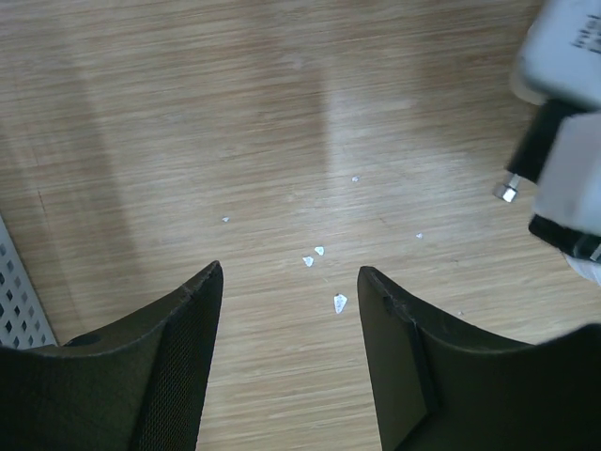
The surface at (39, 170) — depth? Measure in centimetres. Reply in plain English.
20.2 centimeters, roughly.

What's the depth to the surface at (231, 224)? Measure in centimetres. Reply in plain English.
22.5 centimeters or so.

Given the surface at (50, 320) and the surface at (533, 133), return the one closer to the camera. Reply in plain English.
The nearer one is the surface at (533, 133).

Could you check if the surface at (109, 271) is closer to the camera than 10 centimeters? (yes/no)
no

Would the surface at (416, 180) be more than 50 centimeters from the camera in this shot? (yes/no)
no

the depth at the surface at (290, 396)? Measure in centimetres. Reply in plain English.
Roughly 29.2 centimeters.

